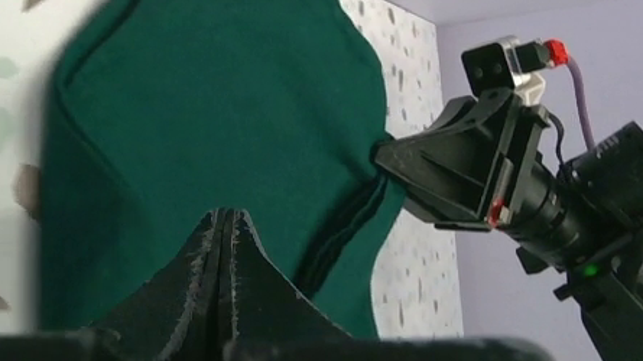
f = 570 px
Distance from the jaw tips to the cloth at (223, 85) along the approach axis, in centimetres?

~12.2 cm

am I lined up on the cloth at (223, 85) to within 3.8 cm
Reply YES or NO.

NO

